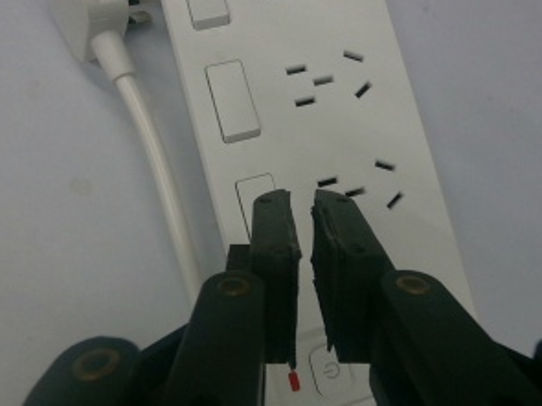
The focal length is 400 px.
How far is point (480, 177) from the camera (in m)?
0.182
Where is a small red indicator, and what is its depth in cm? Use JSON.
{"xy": [294, 386], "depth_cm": 13.9}
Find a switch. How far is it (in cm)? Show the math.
Pixel: (236, 109)
Edge pixels: (224, 63), (242, 138)
Apparent span = √((242 - 224)² + (138 - 63)²) = 77 px
Physical span ≈ 2.9 cm
Distance from the camera = focal length · physical span / apparent span = 400 · 2.9 / 77 = 15.1 cm
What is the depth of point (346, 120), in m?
0.151
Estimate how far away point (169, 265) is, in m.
0.164
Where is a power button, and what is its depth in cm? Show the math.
Pixel: (333, 375)
Edge pixels: (324, 347), (338, 394)
Apparent span = √((338 - 324)² + (394 - 347)²) = 49 px
Physical span ≈ 1.7 cm
Distance from the camera = focal length · physical span / apparent span = 400 · 1.7 / 49 = 13.9 cm
